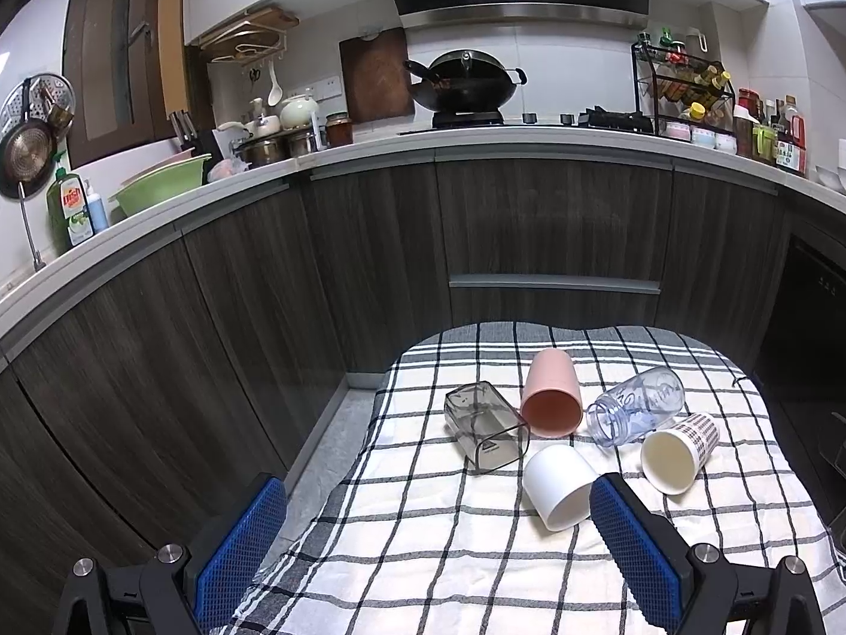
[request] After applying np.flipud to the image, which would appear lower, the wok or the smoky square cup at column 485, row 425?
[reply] the wok
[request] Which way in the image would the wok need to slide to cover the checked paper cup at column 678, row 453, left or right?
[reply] right
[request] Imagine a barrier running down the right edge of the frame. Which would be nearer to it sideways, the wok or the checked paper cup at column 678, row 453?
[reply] the checked paper cup
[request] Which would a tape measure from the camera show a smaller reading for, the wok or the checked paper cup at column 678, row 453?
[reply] the checked paper cup
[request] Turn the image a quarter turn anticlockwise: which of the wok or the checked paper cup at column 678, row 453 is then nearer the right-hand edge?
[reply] the checked paper cup
